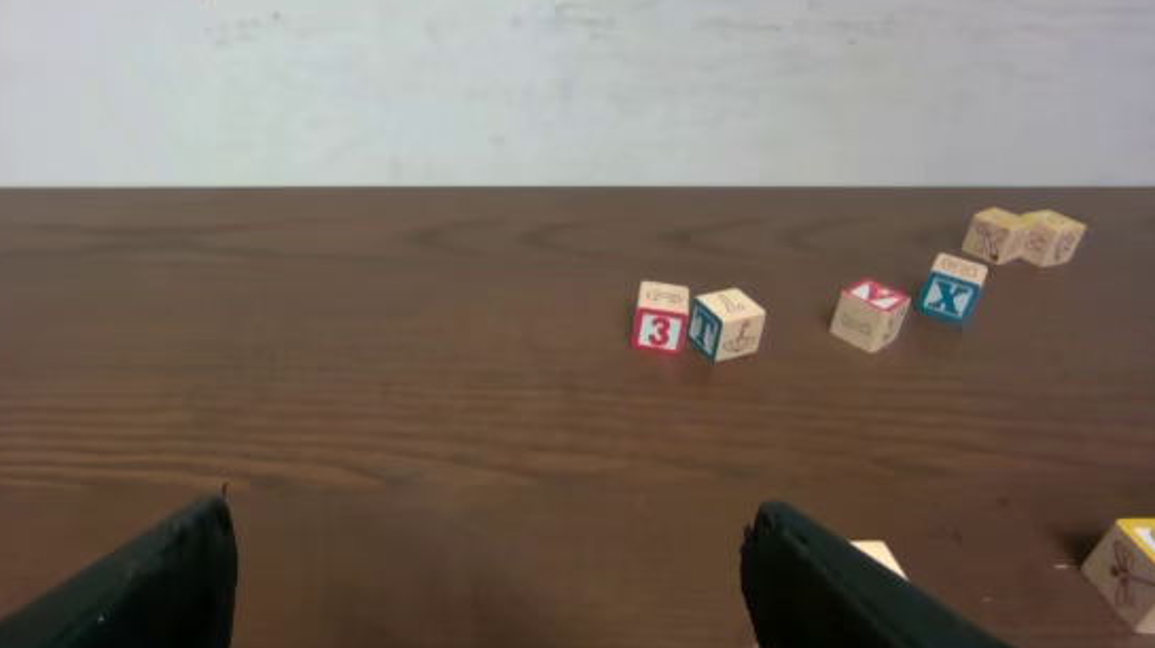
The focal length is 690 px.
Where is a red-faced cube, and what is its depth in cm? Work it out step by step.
Pixel: (664, 299)
Edge pixels: (657, 351), (666, 284)
Apparent size = √((666 − 657)² + (351 − 284)²) = 68 px
Real size ≈ 4.1 cm
Distance = focal length × real size / apparent size = 690 × 4.1 / 68 = 41.6 cm
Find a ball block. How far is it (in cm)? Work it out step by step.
Pixel: (1126, 564)
Edge pixels: (1124, 519), (1124, 619)
Apparent size = 619 − 519 = 100 px
Real size ≈ 3.9 cm
Distance = focal length × real size / apparent size = 690 × 3.9 / 100 = 26.9 cm
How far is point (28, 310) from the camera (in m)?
0.449
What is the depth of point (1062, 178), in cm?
62.7
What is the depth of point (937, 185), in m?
0.629
